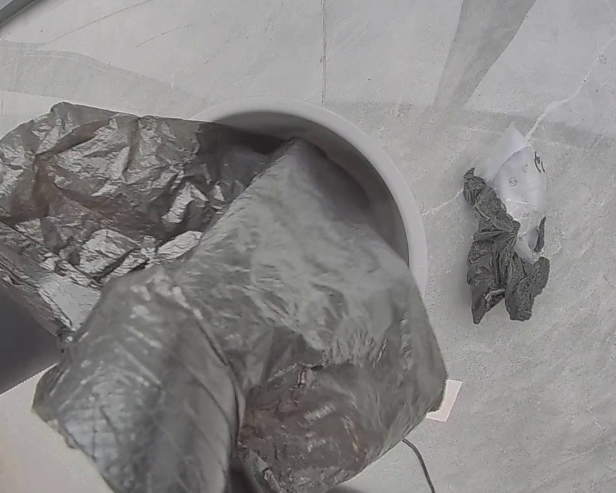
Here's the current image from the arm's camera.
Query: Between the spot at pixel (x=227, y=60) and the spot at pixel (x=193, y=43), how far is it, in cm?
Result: My estimate is 6.8 centimeters.
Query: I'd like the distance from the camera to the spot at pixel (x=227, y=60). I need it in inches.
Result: Around 17.5 inches.
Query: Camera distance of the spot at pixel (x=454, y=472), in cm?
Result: Approximately 47.4 centimeters.
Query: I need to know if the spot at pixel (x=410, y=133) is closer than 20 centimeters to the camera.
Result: no
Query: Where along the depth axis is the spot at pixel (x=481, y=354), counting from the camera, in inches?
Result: About 17.2 inches.
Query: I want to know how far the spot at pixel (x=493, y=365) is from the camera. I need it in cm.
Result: 43.5 centimeters.
